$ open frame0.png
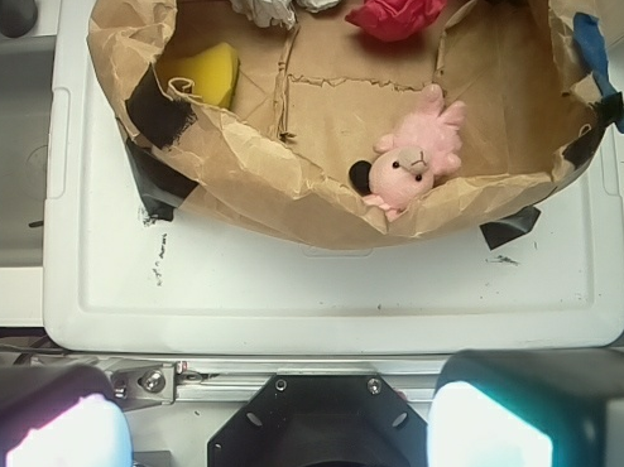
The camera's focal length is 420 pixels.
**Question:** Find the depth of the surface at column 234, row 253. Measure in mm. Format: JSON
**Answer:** {"result_mm": 274}

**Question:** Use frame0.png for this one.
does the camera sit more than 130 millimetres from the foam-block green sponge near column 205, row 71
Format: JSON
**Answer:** {"result": true}

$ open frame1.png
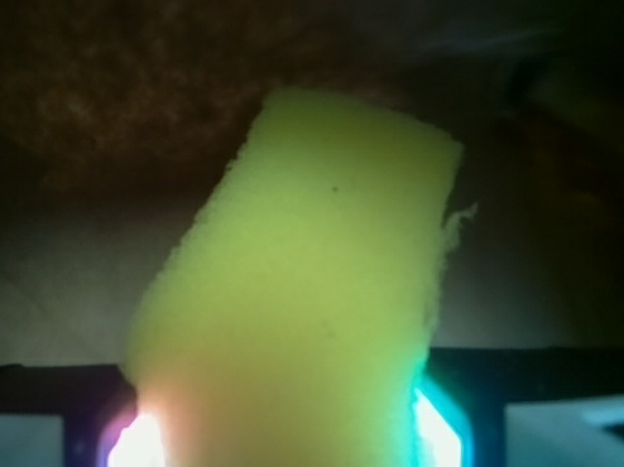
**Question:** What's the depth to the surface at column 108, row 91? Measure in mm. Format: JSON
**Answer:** {"result_mm": 87}

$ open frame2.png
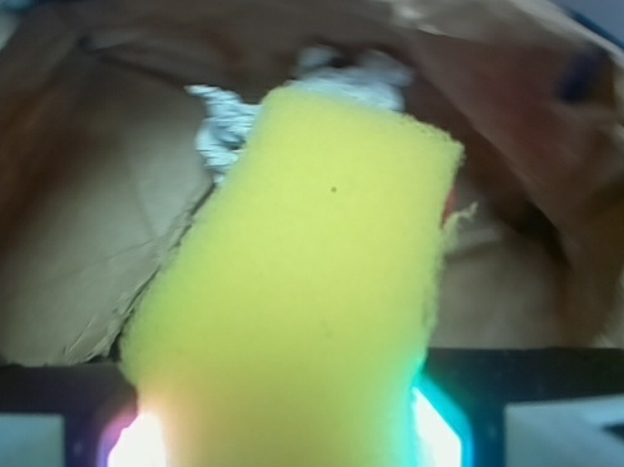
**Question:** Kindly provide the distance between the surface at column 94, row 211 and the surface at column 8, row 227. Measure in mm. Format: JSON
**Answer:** {"result_mm": 41}

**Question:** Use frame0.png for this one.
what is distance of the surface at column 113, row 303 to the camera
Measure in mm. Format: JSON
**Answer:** {"result_mm": 267}

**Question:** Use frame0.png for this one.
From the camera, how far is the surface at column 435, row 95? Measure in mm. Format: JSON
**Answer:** {"result_mm": 281}

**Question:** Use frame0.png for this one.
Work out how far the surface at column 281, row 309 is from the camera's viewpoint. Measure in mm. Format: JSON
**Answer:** {"result_mm": 271}

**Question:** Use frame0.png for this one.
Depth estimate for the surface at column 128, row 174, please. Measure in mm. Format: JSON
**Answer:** {"result_mm": 278}

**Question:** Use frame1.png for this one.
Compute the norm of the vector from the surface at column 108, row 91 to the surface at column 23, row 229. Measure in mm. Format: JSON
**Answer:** {"result_mm": 38}

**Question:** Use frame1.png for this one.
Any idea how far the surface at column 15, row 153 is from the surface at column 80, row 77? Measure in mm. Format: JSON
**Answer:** {"result_mm": 26}

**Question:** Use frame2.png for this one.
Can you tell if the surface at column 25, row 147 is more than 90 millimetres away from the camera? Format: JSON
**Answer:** {"result": true}

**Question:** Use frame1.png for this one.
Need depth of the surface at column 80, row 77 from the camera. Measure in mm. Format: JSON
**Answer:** {"result_mm": 84}

